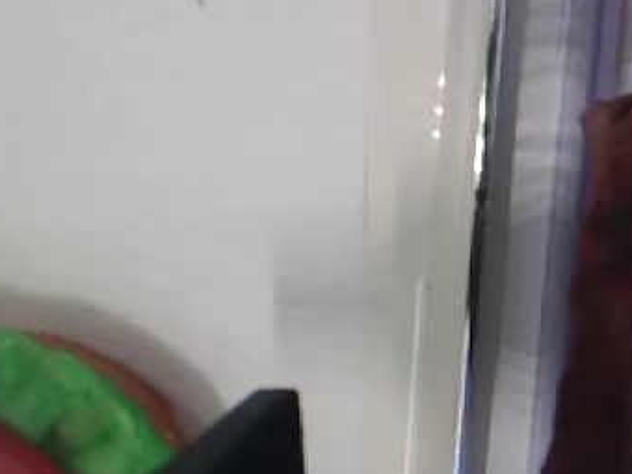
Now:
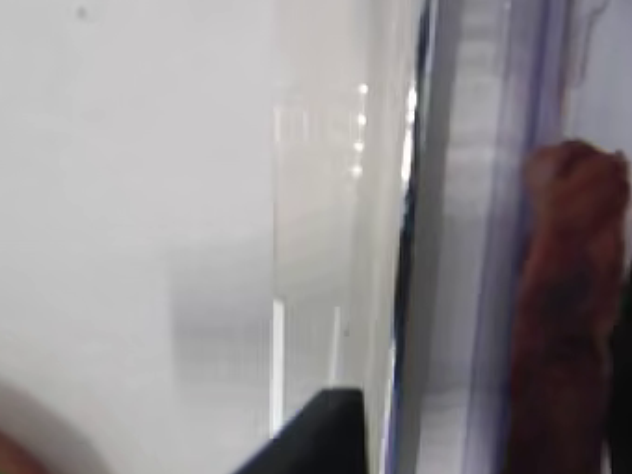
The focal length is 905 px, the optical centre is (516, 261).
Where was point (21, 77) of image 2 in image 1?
[151, 59]
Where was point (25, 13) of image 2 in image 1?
[155, 5]
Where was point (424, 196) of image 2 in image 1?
[497, 159]
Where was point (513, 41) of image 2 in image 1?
[576, 21]
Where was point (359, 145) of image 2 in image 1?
[439, 110]
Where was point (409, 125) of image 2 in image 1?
[483, 98]
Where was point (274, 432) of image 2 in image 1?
[363, 375]
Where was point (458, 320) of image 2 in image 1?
[526, 276]
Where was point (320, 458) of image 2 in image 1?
on the gripper
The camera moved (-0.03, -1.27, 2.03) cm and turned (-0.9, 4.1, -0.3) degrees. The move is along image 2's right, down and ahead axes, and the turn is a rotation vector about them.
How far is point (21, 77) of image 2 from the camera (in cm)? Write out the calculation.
In image 1: (151, 59)
Lens distortion: small
Without the rotation = (151, 59) rotated by (0.9, -4.1, 0.3) degrees = (73, 35)
Parallax in x = 73 - 21 = 52 px
Pixels from centre = 73 - 516 = -443 px
Depth = (focal length · move right - pixels from centre · move ahead) / parallax = (905 · (-0.03) - (-443) · 2.03) / 52 = (-27.15 - (-899.29)) / 52 = 872.14 / 52 = 16.8 cm
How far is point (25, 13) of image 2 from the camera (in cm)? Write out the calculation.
In image 1: (155, 5)
Lens distortion: small
Without the rotation = (155, 5) rotated by (0.9, -4.1, 0.3) degrees = (77, -21)
Parallax in x = 77 - 25 = 52 px
Pixels from centre = 77 - 516 = -439 px
Depth = (focal length · move right - pixels from centre · move ahead) / parallax = (905 · (-0.03) - (-439) · 2.03) / 52 = (-27.15 - (-891.17)) / 52 = 864.02 / 52 = 16.6 cm
